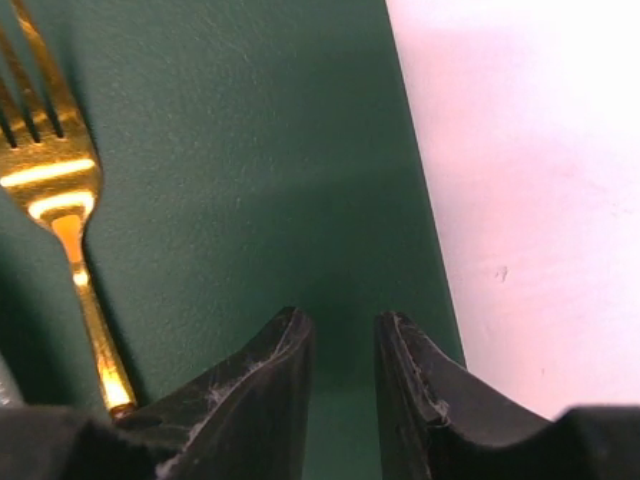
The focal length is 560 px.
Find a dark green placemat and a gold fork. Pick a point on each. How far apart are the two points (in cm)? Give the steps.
Dark green placemat: pixel (222, 42), depth ≈ 14.6 cm
Gold fork: pixel (45, 158), depth ≈ 14.0 cm
Difference across the image ≈ 5.3 cm
Depth difference = 14.6 − 14.0 = 0.6 cm
Total distance = √(difference across the image² + depth difference²) = √(5.3² + 0.6²) = 5.3 cm
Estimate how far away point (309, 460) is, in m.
0.175
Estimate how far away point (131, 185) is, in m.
0.148
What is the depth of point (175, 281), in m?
0.156
